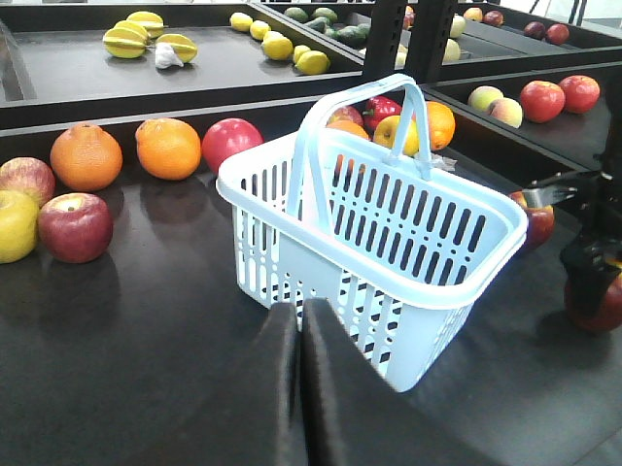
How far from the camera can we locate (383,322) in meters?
0.394

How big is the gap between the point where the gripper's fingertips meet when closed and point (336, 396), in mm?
46

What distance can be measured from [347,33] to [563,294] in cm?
112.5

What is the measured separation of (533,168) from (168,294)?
2.073 ft

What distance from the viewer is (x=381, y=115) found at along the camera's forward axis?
0.933 meters

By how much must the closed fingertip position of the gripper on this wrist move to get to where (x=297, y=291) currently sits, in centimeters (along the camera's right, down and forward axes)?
(-0.4, 4.5, 35.9)

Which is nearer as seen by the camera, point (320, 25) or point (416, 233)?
point (416, 233)

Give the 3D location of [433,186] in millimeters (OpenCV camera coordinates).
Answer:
(142, -32, 514)

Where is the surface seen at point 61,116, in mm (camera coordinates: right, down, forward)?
(-391, -163, 786)

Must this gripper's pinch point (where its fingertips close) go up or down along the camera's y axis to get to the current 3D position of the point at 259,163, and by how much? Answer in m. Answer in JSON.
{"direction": "up", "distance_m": 0.087}

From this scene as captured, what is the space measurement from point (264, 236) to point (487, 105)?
0.744 meters

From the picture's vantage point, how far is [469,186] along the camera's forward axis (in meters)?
0.494

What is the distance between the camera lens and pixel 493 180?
0.854 metres

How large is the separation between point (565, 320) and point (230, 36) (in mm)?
1258

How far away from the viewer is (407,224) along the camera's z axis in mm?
551

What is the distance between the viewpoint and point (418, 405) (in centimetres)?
44.8

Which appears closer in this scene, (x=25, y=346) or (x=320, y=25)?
(x=25, y=346)

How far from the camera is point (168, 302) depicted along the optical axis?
1.732 ft

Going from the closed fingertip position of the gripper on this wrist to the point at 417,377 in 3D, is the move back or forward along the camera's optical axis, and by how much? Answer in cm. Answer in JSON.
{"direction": "forward", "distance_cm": 30.8}

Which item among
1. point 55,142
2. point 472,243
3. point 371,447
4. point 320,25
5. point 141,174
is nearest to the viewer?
point 371,447

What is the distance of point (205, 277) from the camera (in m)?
0.568

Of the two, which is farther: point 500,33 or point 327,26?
point 500,33

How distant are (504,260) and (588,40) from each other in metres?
1.745

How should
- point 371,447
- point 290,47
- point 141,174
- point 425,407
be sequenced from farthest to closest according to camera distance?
1. point 290,47
2. point 141,174
3. point 425,407
4. point 371,447

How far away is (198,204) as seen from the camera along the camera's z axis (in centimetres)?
69.9

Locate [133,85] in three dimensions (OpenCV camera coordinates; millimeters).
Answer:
(-369, -288, 1057)

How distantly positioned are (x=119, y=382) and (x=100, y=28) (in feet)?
4.089
